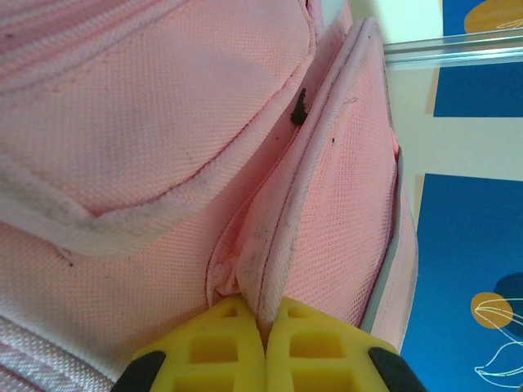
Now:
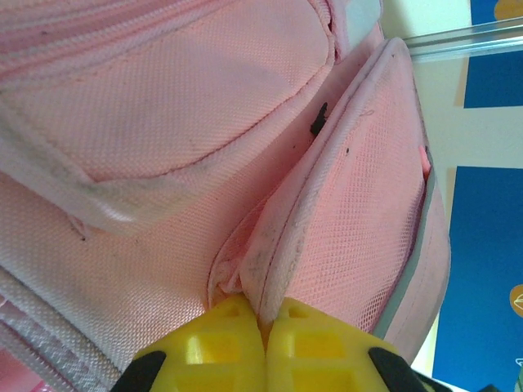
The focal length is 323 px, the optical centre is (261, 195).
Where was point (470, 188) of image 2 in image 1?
[437, 195]
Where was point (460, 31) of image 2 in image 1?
[432, 41]
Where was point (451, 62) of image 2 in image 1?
[423, 71]
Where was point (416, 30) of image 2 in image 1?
[391, 37]
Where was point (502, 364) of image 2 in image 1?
[462, 371]
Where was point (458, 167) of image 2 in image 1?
[426, 175]
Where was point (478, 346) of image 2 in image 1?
[439, 354]
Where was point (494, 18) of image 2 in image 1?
[464, 30]
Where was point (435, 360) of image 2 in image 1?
hidden
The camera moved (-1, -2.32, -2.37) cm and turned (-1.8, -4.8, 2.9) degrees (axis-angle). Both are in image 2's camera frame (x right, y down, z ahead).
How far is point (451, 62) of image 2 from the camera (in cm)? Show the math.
In image 1: (423, 71)
Lens distortion: small
Without the rotation = (423, 71) rotated by (1.8, 4.8, -2.9) degrees = (454, 44)
Shift in y = 44 - 62 = -18 px
Pixels from centre = 44 - 195 = -151 px
Depth = (focal length × move down - pixels from centre × move ahead) / shift = (323 × (-2.32) - (-151) × (-2.37)) / (-18) = (-749.36 - 357.87) / (-18) = -1107.23 / (-18) = 61.5 cm
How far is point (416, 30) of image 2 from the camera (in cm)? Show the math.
In image 1: (391, 37)
Lens distortion: small
Without the rotation = (391, 37) rotated by (1.8, 4.8, -2.9) degrees = (417, 10)
Shift in y = 10 - 30 = -20 px
Pixels from centre = 10 - 195 = -185 px
Depth = (focal length × move down - pixels from centre × move ahead) / shift = (323 × (-2.32) - (-185) × (-2.37)) / (-20) = (-749.36 - 438.45) / (-20) = -1187.81 / (-20) = 59.4 cm
